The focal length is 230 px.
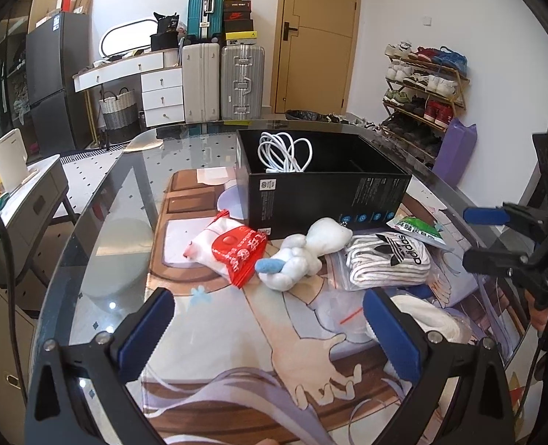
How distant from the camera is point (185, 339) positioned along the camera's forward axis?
139mm

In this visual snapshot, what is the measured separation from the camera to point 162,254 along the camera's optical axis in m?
0.196

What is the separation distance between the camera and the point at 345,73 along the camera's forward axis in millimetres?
2104

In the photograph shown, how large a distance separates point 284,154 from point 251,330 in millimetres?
179

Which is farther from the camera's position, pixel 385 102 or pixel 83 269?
pixel 385 102

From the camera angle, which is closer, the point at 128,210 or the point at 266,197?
the point at 266,197

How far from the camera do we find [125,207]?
0.819 feet

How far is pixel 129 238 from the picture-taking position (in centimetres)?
21.0

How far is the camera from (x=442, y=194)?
35.6 centimetres

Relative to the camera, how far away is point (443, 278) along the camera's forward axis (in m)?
0.198

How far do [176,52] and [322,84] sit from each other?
1598 mm

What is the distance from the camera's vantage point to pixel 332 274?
17.5 cm

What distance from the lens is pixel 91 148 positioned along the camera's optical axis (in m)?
1.484

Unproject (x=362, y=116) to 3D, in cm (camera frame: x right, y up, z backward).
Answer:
(100.5, 119.0, -220.5)

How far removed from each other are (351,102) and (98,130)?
278.5cm

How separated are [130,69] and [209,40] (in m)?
0.668

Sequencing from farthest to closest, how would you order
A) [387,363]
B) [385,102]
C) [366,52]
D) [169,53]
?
[366,52] > [385,102] > [169,53] > [387,363]

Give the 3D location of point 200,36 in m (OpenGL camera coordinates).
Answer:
(-0.561, 1.450, -1.238)

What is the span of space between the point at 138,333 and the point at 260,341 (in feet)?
0.318

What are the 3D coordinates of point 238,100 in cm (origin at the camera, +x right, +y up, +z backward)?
(-29.1, 99.9, -164.2)

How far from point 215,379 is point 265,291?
8.3cm

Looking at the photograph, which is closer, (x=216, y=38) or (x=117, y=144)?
(x=216, y=38)

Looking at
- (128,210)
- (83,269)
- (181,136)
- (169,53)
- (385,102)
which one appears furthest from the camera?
(385,102)
